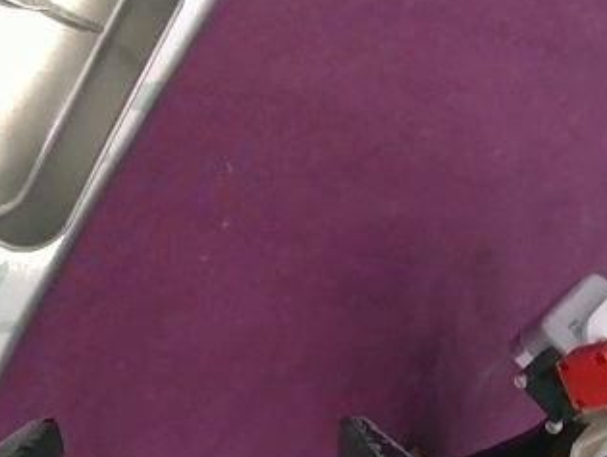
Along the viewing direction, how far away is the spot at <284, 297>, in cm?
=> About 29.0 centimeters.
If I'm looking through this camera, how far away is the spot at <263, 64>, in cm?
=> About 25.2 centimeters.
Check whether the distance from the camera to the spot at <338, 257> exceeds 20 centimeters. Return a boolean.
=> True
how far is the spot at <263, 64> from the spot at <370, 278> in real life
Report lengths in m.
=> About 0.110 meters.
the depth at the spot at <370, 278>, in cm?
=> About 32.0 centimeters.
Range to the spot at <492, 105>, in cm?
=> About 33.8 centimeters.
